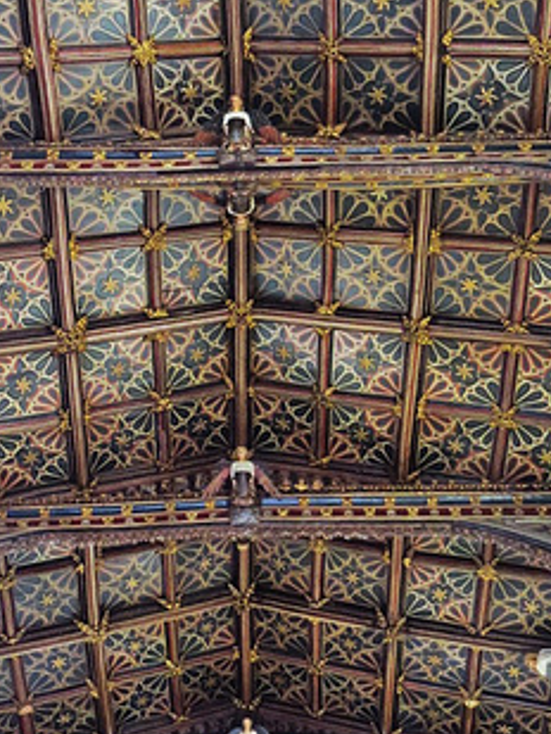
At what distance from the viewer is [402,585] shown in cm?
1499

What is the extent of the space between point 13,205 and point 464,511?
5.87 meters

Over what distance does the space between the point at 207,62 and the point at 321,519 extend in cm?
503

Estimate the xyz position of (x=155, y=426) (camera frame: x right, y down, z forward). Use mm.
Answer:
(-1394, 691, 14319)

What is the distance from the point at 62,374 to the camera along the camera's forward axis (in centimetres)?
1347

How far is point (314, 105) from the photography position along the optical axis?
12.7 metres

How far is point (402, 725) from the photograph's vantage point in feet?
53.5

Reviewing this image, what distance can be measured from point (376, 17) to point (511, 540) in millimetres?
5596

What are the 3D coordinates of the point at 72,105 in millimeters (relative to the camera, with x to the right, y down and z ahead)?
(-1994, -2560, 12157)

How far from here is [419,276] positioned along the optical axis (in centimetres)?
1309

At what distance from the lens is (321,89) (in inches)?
495

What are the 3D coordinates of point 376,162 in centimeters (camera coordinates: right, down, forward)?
(95, -192, 1179)

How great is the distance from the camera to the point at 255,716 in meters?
17.0

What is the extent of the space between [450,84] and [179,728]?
30.7 ft

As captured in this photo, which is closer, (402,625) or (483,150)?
(483,150)

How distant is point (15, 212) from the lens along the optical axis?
12463 mm

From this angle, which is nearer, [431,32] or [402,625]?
[431,32]

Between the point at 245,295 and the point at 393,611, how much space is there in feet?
14.5

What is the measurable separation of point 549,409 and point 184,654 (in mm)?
5887

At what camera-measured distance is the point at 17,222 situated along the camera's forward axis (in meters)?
12.5

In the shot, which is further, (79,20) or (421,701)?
(421,701)
